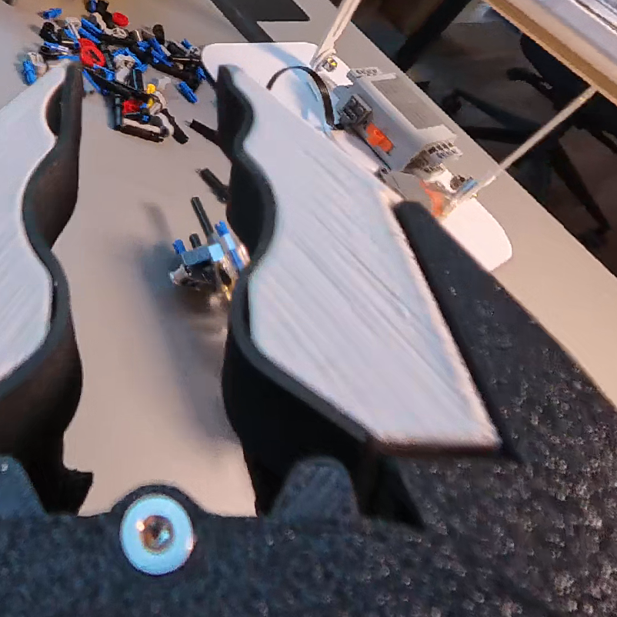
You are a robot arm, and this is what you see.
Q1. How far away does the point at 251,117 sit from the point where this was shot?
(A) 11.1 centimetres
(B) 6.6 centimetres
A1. A

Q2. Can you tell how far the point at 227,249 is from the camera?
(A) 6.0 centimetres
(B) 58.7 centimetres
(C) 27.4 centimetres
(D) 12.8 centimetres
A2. C

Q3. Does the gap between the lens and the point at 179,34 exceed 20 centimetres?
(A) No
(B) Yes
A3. B

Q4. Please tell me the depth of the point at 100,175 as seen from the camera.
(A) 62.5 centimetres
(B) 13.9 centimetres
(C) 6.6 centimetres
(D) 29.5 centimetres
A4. D

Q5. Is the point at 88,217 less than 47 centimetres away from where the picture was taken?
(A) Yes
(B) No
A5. A

